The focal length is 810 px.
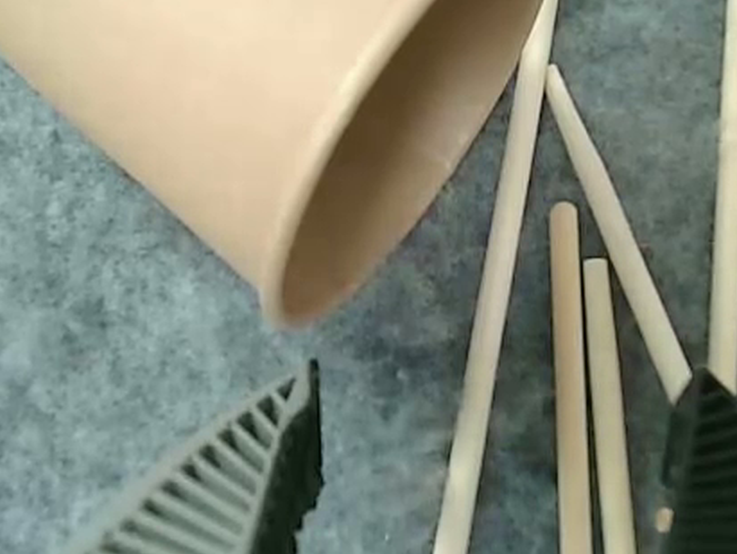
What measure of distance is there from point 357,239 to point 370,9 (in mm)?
61

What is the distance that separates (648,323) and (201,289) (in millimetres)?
84

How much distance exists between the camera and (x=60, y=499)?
0.504ft

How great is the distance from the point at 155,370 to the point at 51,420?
0.021 m

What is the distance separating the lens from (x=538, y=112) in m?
0.154

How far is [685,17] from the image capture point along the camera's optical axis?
161 mm

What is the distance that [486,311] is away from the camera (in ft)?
0.489

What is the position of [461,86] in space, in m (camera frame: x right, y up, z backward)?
(0.017, 0.034, -0.146)

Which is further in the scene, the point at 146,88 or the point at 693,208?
the point at 693,208

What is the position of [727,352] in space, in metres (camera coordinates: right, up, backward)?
(0.066, -0.014, -0.147)

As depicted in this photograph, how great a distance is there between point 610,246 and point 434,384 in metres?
0.042

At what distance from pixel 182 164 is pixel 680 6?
0.113m

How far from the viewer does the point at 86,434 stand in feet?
0.505

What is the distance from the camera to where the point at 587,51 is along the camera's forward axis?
0.160 meters

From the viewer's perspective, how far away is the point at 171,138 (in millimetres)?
100

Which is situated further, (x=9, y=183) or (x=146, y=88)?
(x=9, y=183)

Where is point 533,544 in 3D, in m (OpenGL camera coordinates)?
(0.031, -0.050, -0.151)

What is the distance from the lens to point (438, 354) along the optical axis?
0.152 m

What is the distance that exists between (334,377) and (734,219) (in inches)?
3.17

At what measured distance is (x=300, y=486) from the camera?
0.375ft

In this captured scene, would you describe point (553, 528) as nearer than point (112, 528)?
No
